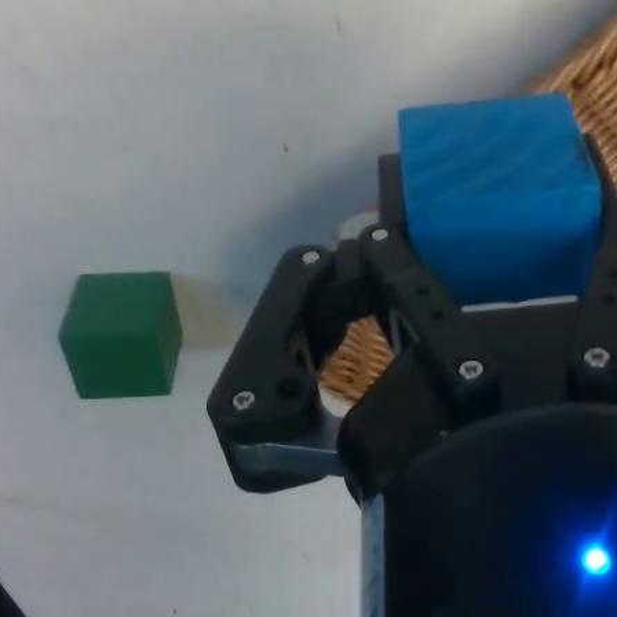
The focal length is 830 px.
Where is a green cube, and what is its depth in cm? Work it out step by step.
Location: (121, 331)
Edge pixels: (118, 274), (122, 396)
Span in pixels = √((122 − 118)² + (396 − 274)²) = 122 px
Actual span ≈ 6.7 cm
Distance from the camera = focal length × actual span / span in pixels = 830 × 6.7 / 122 = 45.6 cm
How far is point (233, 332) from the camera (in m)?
0.502
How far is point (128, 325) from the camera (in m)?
0.436
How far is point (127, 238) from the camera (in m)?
0.453
